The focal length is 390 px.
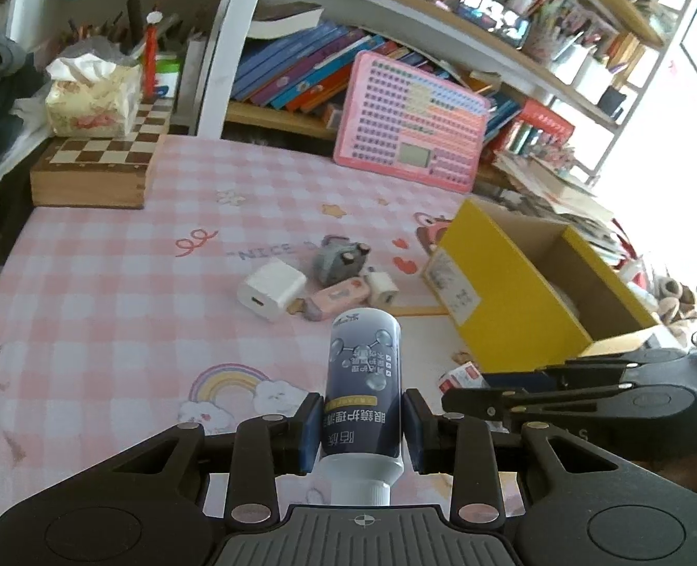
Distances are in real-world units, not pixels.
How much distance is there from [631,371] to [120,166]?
0.484 meters

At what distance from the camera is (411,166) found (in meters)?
0.727

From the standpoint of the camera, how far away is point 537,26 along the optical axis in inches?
25.17

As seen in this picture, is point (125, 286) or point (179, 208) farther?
point (179, 208)

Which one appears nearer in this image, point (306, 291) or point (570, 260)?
point (306, 291)

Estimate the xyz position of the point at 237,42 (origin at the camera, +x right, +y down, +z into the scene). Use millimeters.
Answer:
(-174, -371, 500)

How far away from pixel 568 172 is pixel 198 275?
993 millimetres

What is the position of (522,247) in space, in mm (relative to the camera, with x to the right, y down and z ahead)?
(248, -54, 519)

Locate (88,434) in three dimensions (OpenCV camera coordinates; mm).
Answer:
(-181, 100, 209)

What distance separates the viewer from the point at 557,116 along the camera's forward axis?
0.886 meters

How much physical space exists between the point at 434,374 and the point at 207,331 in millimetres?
217

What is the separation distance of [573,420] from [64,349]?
33.7 centimetres

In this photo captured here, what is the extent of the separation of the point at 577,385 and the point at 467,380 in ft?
0.237

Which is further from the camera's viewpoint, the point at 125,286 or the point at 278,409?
the point at 125,286

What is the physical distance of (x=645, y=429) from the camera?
10.9 centimetres

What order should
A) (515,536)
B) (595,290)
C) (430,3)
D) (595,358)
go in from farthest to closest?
(430,3) > (595,290) > (595,358) > (515,536)

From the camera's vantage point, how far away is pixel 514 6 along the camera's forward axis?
591 millimetres

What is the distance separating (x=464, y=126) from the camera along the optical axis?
0.744 m

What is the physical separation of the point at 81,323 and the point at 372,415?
0.276 meters

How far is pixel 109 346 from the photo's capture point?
26.7 centimetres

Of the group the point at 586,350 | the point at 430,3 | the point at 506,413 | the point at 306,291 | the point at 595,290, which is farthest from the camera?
the point at 430,3

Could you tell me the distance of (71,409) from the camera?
8.51 inches

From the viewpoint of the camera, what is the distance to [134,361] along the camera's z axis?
267 mm
